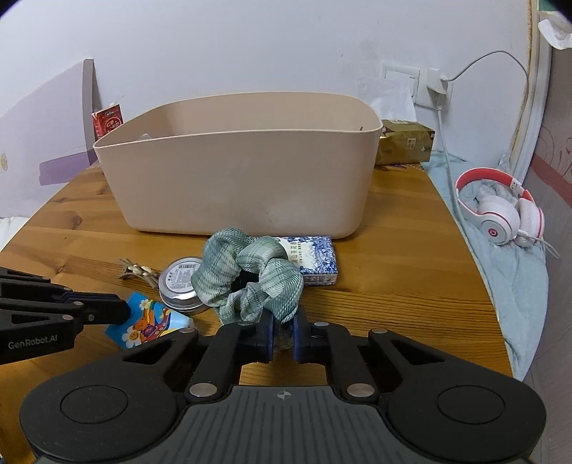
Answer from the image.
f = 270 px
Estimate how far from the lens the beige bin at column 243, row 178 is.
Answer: ~0.208 m.
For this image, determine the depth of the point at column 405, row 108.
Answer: ~0.407 m.
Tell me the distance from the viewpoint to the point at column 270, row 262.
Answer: ~0.144 m.
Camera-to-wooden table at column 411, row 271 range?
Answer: ~0.232 m.
